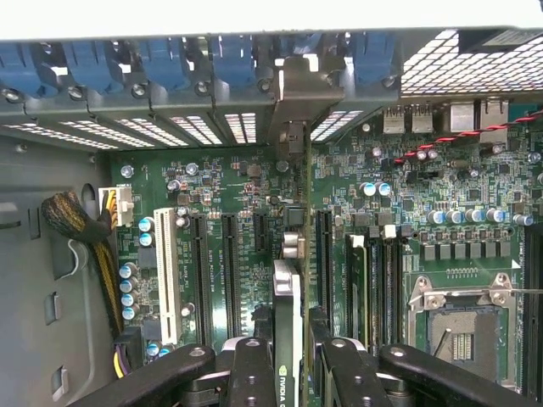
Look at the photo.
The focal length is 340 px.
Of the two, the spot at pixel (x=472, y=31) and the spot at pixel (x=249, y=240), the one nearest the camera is the spot at pixel (x=472, y=31).
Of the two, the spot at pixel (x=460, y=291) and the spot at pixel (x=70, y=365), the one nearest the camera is the spot at pixel (x=70, y=365).
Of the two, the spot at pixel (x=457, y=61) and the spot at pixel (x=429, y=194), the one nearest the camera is the spot at pixel (x=457, y=61).
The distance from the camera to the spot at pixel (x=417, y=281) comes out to 9.0 inches.
